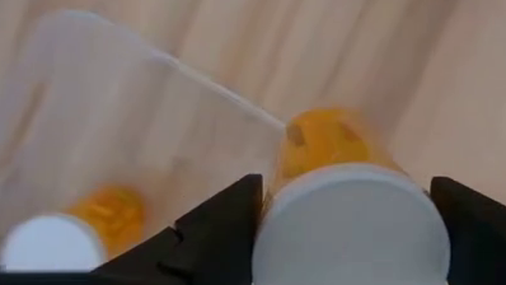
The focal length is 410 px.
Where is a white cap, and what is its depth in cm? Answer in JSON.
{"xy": [352, 253], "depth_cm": 9.3}
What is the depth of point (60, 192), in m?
0.24
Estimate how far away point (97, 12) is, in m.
0.23
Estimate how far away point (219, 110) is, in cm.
24.6
